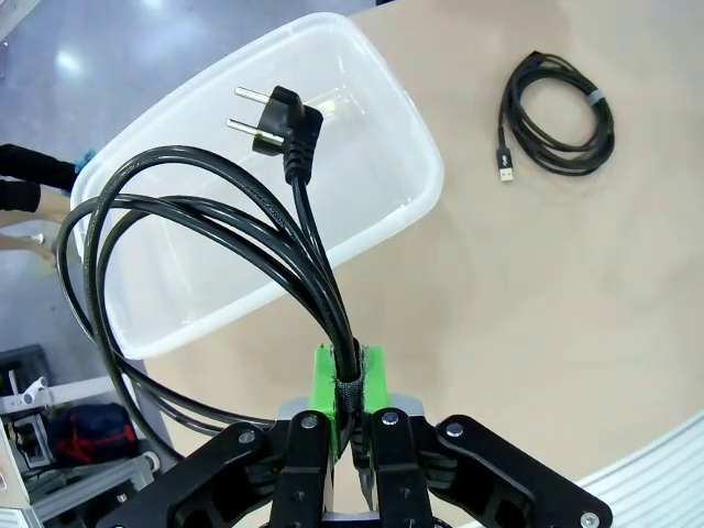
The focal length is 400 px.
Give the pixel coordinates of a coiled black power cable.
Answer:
[199, 210]

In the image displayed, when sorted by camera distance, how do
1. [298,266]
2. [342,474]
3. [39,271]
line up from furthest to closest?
[39,271] → [342,474] → [298,266]

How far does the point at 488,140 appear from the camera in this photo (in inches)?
15.23

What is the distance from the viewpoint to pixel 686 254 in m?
0.334

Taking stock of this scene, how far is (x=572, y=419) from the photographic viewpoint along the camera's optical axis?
34.9cm

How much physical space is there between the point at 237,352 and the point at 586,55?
1.771 ft

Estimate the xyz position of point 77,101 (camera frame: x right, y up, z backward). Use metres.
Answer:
(-1.451, 0.901, -1.638)

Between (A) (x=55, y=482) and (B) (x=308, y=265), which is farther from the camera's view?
(A) (x=55, y=482)

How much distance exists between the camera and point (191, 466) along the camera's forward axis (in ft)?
0.288

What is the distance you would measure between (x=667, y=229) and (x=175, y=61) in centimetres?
188.8

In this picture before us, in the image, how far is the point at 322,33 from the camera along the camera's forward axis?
32.7 centimetres

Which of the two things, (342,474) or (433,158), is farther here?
(342,474)

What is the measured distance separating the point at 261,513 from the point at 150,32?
2.103m

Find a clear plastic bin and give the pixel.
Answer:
(363, 165)

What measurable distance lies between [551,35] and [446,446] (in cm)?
48.6

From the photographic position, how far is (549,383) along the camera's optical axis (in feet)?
1.174

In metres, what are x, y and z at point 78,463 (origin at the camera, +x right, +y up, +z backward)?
(-1.169, -0.832, -1.290)

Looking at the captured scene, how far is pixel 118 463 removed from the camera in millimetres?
1210

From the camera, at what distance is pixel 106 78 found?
5.280 ft
